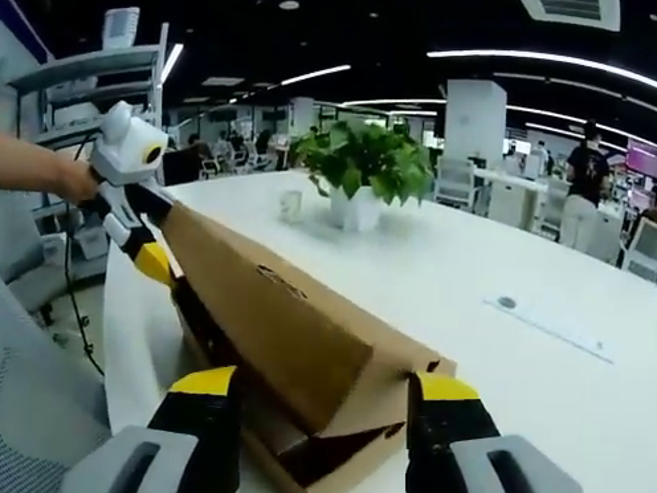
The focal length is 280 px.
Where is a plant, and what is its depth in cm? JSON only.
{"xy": [379, 158], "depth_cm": 64.4}
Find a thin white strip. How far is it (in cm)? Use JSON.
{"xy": [346, 66], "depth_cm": 465.9}
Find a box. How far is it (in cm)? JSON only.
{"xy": [341, 387], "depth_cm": 9.0}
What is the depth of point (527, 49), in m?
2.284
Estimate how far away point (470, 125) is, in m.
4.595
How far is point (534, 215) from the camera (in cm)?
260.1
